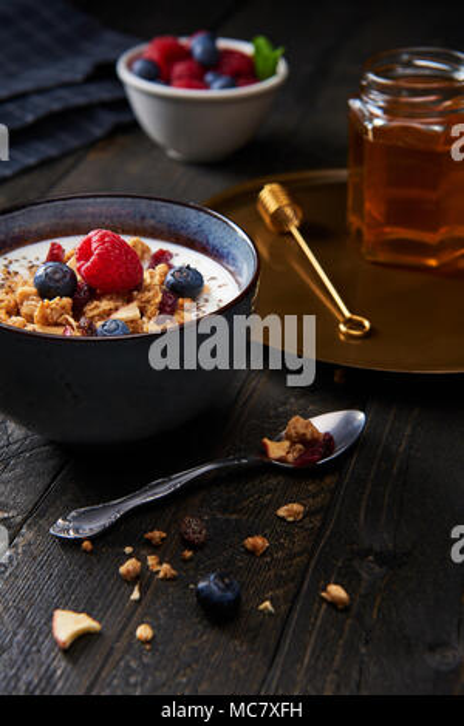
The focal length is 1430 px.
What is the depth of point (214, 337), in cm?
50.9
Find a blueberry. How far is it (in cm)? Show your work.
Position in the image: (218, 595)
Edge pixels: (206, 575), (231, 617)
Size in pixels = sqrt((231 - 206)**2 + (617 - 575)**2) = 49 px
Real size ~ 1.6 cm
Distance from the camera = focal length * real size / size in pixels = 1430 * 1.6 / 49 = 46.7 cm
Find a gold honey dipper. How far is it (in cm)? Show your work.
Position in the image: (291, 223)
Edge pixels: (265, 186), (362, 337)
Size in pixels = sqrt((362 - 265)**2 + (337 - 186)**2) = 179 px
Real size ~ 8.5 cm
Distance from the camera = focal length * real size / size in pixels = 1430 * 8.5 / 179 = 67.9 cm
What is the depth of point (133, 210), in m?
0.583
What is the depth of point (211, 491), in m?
0.523
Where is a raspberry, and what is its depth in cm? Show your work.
Position in the image: (109, 263)
Edge pixels: (81, 243), (136, 284)
Size in pixels = sqrt((136 - 81)**2 + (284 - 243)**2) = 69 px
Real size ~ 2.6 cm
Distance from the camera = focal length * real size / size in pixels = 1430 * 2.6 / 69 = 53.9 cm
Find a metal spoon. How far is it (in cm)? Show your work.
Position in the image: (177, 482)
Edge pixels: (50, 532), (362, 420)
Size in pixels = sqrt((362 - 50)**2 + (532 - 420)**2) = 331 px
Real size ~ 11.8 cm
Distance from the camera = focal length * real size / size in pixels = 1430 * 11.8 / 331 = 51.0 cm
